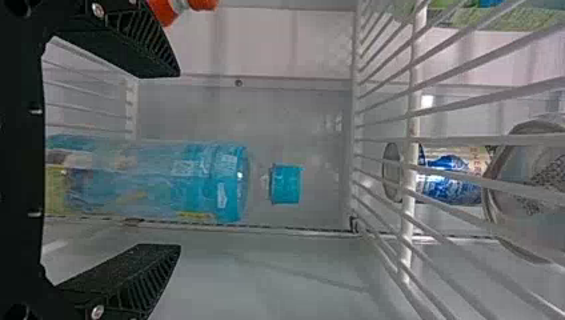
### What's the z-distance of point <188, 266> from the camera? Tell me briefly.
I'd estimate 24.7 centimeters.

### Distance of point <363, 226> from the lens? Tell me briefly.
Its depth is about 33.0 centimeters.

### For this image, is the camera closer to point <477, 50> or not, when compared with point <252, 298>?
no

### how far is point <477, 50> from point <469, 204> in real life
Tell me briefly.
approx 23.4 centimeters

### Measure the straight-line distance from point <500, 136> to point <363, 226>. Tell me briefly.
approx 23.8 centimeters

